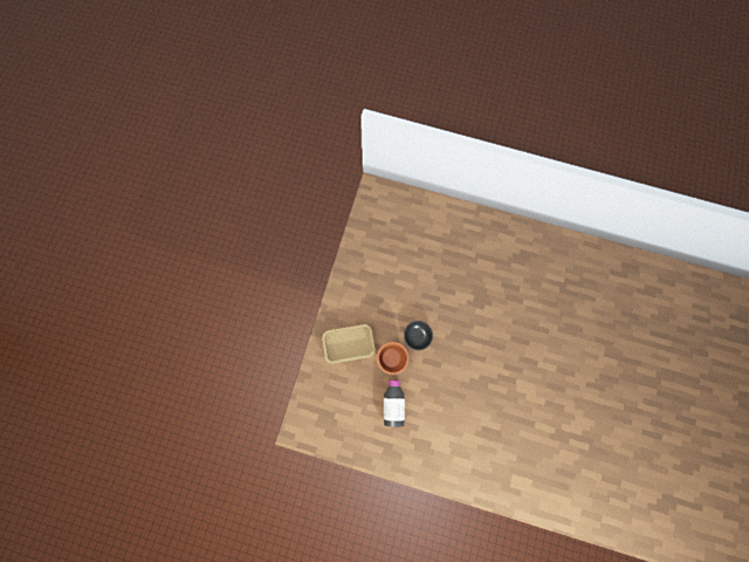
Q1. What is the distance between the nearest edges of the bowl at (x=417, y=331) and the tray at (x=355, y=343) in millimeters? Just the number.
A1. 77

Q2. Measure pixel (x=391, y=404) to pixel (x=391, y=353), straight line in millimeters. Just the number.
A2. 130

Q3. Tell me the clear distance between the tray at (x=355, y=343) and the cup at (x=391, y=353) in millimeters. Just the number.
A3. 11

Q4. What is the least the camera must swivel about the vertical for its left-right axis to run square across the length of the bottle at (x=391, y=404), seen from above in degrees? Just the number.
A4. 3

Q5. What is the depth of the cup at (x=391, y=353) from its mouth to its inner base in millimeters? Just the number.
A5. 53

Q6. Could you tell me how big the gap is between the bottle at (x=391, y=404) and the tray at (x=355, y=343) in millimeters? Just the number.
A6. 72

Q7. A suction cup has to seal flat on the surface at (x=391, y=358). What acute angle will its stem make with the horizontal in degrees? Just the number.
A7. 89

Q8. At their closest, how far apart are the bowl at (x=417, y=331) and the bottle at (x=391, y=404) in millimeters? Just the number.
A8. 83

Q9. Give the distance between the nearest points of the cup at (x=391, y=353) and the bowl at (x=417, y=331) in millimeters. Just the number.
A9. 15

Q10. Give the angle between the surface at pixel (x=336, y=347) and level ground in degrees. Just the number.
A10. 0

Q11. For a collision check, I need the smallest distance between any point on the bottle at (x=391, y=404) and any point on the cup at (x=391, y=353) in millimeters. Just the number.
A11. 16

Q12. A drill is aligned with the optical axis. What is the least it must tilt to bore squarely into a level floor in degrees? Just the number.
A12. 12

